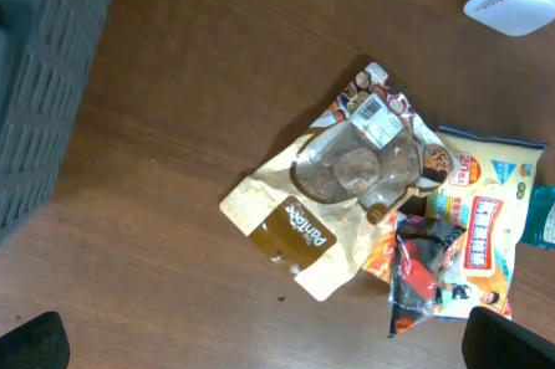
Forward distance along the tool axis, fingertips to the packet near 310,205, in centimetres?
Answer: I'd say 29.7 centimetres.
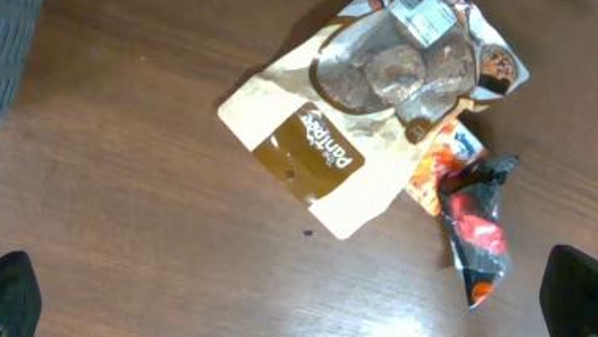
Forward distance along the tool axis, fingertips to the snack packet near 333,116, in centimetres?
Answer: I'd say 29.9 centimetres.
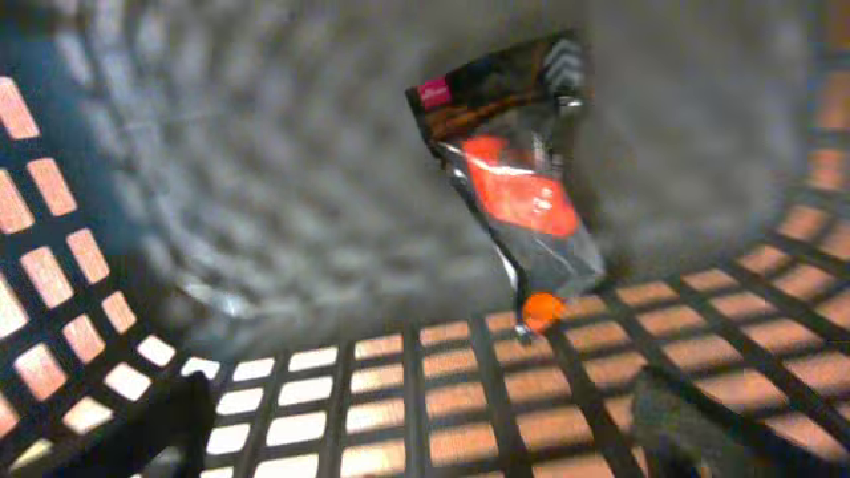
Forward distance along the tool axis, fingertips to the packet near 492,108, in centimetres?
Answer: I'd say 13.4 centimetres.
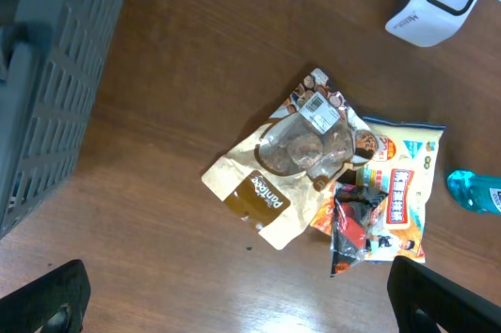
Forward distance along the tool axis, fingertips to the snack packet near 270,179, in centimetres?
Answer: I'd say 29.6 centimetres.
